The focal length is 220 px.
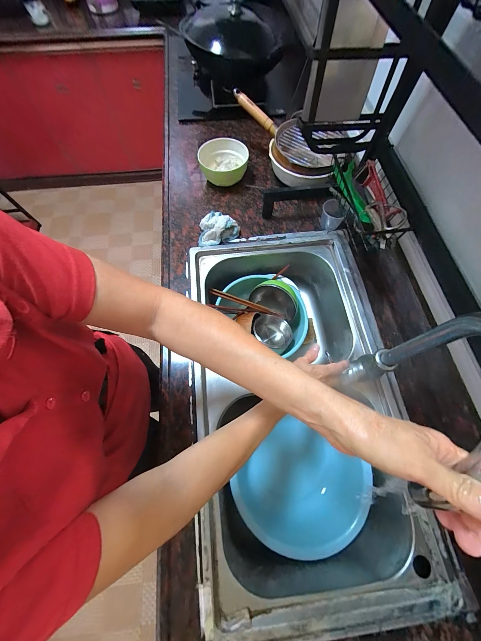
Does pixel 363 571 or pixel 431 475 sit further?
pixel 363 571

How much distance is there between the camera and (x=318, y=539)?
18.84 inches

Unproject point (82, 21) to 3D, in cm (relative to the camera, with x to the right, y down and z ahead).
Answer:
(-96.7, -182.8, 136.9)

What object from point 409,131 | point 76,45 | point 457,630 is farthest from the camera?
point 76,45

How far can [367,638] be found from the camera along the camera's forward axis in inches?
14.04

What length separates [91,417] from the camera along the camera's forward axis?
0.28 metres

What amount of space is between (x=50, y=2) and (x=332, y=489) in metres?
2.92

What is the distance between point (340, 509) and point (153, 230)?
73.95 inches

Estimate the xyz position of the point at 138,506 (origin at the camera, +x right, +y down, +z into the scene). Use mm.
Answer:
(-104, 189, 227)

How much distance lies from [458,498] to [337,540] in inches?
18.71

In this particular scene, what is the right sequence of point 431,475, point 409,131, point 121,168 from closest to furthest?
1. point 431,475
2. point 409,131
3. point 121,168

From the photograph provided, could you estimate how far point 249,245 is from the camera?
0.64 metres

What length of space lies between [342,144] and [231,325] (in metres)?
0.55

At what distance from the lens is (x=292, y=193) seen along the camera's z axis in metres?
0.63

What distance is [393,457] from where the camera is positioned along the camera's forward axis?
0.16m

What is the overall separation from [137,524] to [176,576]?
0.29 meters

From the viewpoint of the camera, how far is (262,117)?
0.67 meters

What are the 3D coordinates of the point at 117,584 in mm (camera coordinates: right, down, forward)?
(-550, 1177, 1000)

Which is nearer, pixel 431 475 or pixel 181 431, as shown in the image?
pixel 431 475

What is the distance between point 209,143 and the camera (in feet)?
2.38

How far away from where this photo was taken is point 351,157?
57.5 cm

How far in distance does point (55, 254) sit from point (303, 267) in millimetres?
612

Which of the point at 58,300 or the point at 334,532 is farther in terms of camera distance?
the point at 334,532
